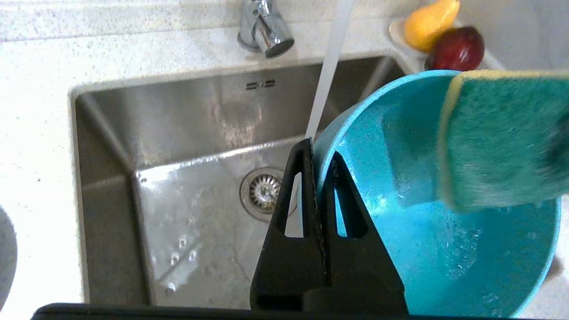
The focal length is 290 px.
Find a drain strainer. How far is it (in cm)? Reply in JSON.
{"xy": [262, 190], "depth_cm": 57.4}
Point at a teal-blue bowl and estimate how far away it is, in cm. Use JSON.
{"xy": [444, 249], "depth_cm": 16.9}
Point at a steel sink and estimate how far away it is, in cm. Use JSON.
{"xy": [177, 124], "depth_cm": 45.8}
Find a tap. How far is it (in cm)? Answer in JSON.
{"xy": [264, 27], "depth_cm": 36.2}
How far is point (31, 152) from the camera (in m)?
0.305
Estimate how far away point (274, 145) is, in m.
0.616
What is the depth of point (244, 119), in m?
0.513
